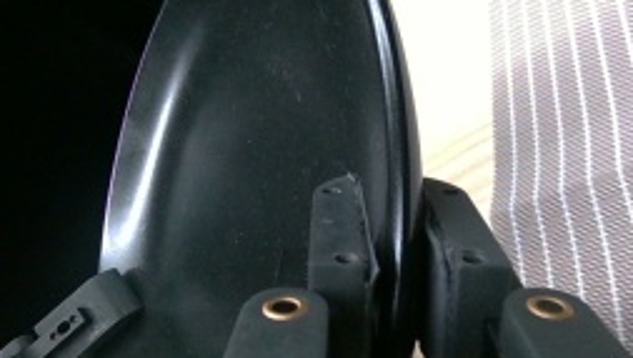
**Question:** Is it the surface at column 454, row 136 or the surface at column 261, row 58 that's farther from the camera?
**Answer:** The surface at column 454, row 136.

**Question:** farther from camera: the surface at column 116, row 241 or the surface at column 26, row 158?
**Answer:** The surface at column 26, row 158.

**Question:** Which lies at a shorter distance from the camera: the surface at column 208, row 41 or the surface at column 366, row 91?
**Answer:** The surface at column 366, row 91.

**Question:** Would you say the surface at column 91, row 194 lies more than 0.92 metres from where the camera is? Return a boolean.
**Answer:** True

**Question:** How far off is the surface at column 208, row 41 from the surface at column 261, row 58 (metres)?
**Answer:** ~0.042 metres.

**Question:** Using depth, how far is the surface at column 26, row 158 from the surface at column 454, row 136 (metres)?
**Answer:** ~1.413 metres.

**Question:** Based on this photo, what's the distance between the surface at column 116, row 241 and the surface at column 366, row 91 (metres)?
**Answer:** ~0.167 metres.

